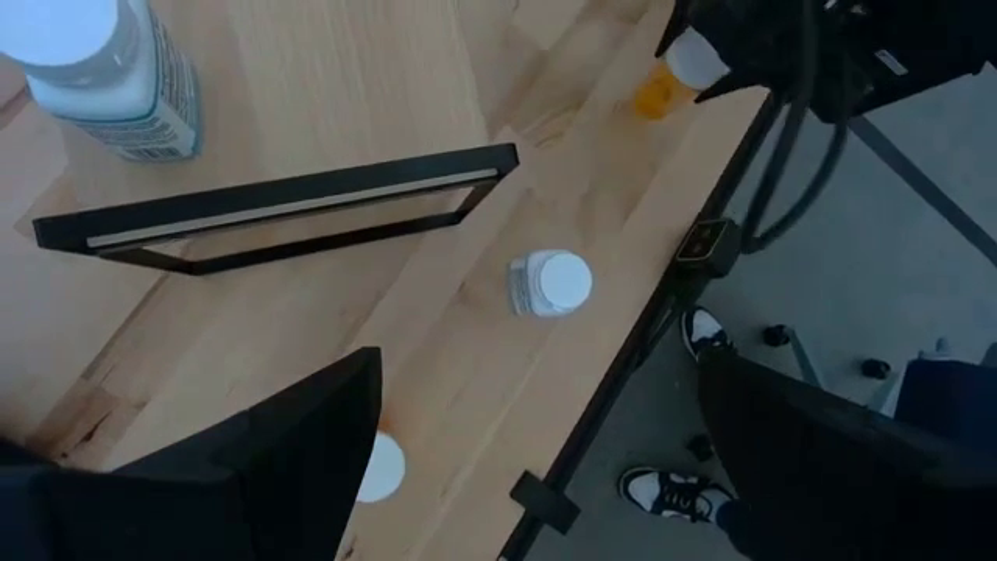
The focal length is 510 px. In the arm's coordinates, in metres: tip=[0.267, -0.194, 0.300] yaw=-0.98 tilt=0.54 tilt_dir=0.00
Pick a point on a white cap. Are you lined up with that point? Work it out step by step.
White cap: pixel (566, 275)
Where the gripper would land: (393, 343)
Error right in the picture: about 0.109 m
Error up in the picture: about 0.049 m
Picture right, in the arm's axes = (cos(yaw), sin(yaw)) = (cos(-0.98), sin(-0.98)) = (0.557, -0.830)
Picture up, in the arm's axes = (-sin(yaw), cos(yaw)) = (0.830, 0.557)
Move = error right * picture right + error up * picture up = 0.109 * (0.557, -0.830) + 0.049 * (0.830, 0.557) = (0.101, -0.063) m
Target = tip + move = (0.267, -0.194) + (0.101, -0.063) = (0.368, -0.257) m
Length of the move = sqrt(0.101^2 + (-0.063)^2) = 0.119 m
Lined up (within 0.02 m)? 0.119 >= 0.02, so no
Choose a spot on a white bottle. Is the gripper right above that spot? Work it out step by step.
White bottle: pixel (112, 78)
Where the gripper would land: (393, 343)
Error right in the picture: about -0.120 m
Error up in the picture: about 0.096 m
Picture right, in the arm's axes = (cos(yaw), sin(yaw)) = (cos(-0.98), sin(-0.98)) = (0.557, -0.830)
Picture up, in the arm's axes = (-sin(yaw), cos(yaw)) = (0.830, 0.557)
Move = error right * picture right + error up * picture up = -0.120 * (0.557, -0.830) + 0.096 * (0.830, 0.557) = (0.013, 0.153) m
Target = tip + move = (0.267, -0.194) + (0.013, 0.153) = (0.280, -0.041) m
Length of the move = sqrt(0.013^2 + 0.153^2) = 0.154 m
Lined up (within 0.02 m)? 0.154 >= 0.02, so no
